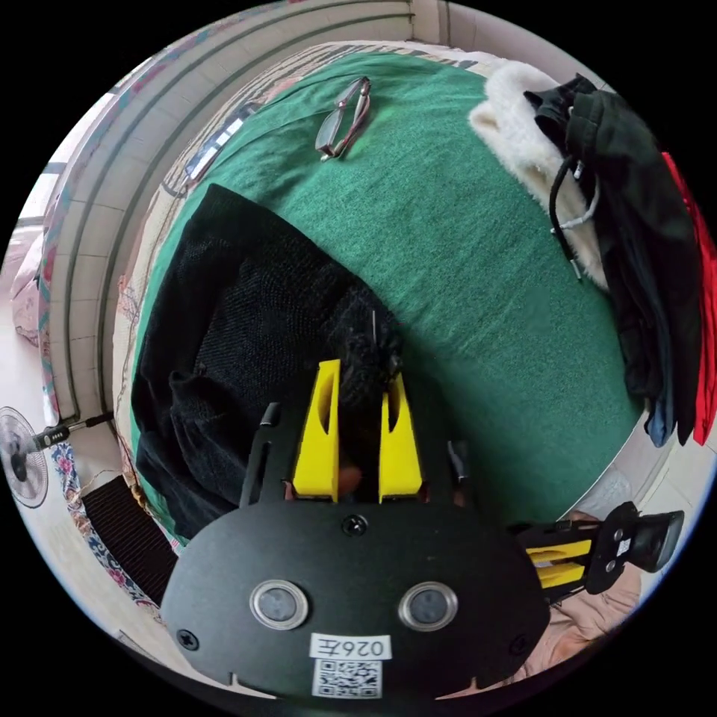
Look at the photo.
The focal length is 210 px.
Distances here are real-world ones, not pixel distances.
Question: How far from the spot at pixel (336, 210) is the spot at pixel (503, 310)?
Answer: Roughly 6.7 in.

Question: Compute the depth of the spot at pixel (444, 289) in camera coordinates.
Answer: Roughly 6.1 in.

Question: Looking at this photo, what's the depth of the spot at pixel (457, 258)?
Answer: Roughly 5.9 in.

Question: Checking: how far is the spot at pixel (457, 258) from the spot at pixel (413, 240)?
Answer: Roughly 1.5 in.

Question: how far between the spot at pixel (370, 285) and the spot at pixel (426, 312)
Answer: Roughly 2.0 in.

Question: Say the depth of the spot at pixel (413, 240).
Answer: Roughly 6.0 in.

